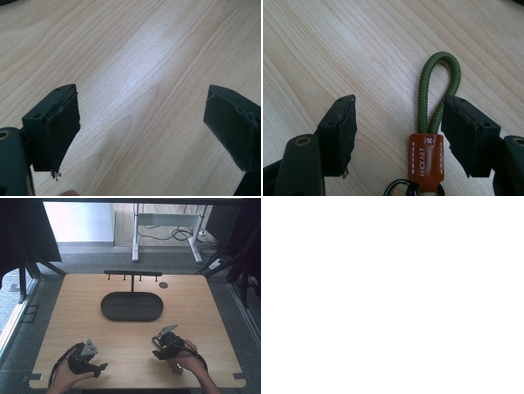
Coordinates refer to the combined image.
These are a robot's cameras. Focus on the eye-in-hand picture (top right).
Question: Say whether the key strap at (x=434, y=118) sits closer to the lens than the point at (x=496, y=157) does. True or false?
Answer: false

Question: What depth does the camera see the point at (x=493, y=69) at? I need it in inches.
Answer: 5.9 in

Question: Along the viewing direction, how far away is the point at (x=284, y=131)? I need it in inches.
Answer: 5.2 in

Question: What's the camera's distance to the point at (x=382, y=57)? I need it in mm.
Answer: 147 mm

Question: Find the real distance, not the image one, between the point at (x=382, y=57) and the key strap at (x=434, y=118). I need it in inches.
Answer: 2.5 in

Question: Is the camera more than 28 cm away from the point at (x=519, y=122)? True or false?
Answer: false

